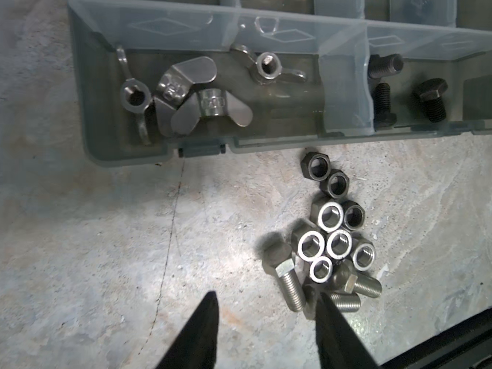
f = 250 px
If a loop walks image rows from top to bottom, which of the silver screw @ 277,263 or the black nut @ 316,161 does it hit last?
the silver screw
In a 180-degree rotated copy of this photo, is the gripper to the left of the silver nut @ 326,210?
no
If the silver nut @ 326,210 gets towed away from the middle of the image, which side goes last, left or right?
left
